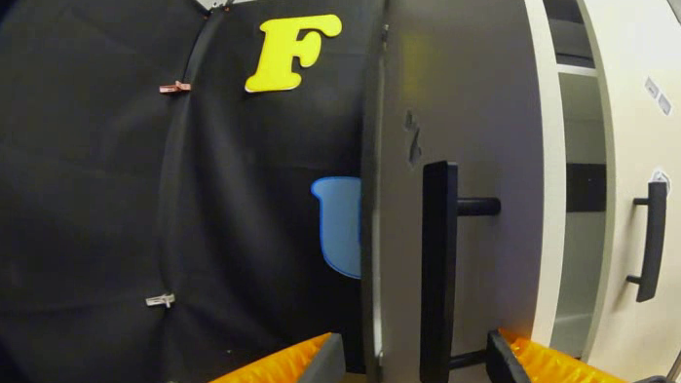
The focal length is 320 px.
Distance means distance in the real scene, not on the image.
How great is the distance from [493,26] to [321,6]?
3.309 feet

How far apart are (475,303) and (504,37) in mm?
174

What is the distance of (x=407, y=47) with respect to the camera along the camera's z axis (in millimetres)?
296

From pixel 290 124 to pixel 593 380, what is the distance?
92.7cm

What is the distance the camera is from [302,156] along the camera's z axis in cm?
90.1

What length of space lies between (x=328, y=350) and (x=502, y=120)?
15.3 cm

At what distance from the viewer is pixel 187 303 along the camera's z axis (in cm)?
86.2

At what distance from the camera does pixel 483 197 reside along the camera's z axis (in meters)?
0.16

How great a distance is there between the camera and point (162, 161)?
2.775 ft

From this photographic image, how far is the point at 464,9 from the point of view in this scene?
17.7 cm

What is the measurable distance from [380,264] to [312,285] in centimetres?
57.1

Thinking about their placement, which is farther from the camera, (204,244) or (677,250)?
(204,244)

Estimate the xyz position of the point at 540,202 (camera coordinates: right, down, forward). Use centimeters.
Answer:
(8.3, 0.5, 11.1)

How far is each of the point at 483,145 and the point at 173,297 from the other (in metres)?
1.01

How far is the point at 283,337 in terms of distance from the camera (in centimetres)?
88.4

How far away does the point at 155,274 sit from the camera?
797 mm

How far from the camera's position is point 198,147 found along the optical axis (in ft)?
2.95

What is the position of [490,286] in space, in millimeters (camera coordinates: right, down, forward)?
(77, 58, 144)

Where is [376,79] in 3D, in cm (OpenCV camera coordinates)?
(4.1, -16.4, 37.7)

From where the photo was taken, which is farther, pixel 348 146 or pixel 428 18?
pixel 348 146

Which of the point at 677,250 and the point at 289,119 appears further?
the point at 289,119
